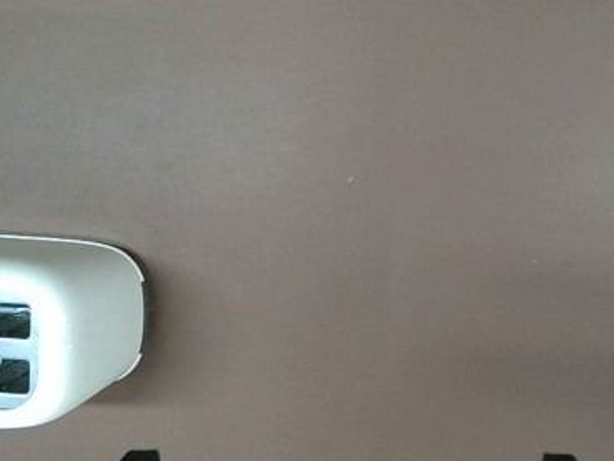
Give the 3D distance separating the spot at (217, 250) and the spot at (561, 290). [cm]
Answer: 33.9 centimeters
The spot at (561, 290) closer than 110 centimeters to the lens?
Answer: Yes
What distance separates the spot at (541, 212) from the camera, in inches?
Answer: 23.9 inches
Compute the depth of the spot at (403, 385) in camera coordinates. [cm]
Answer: 62.8 centimeters
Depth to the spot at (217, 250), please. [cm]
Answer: 63.9 centimeters
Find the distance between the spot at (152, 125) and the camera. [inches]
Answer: 25.1 inches
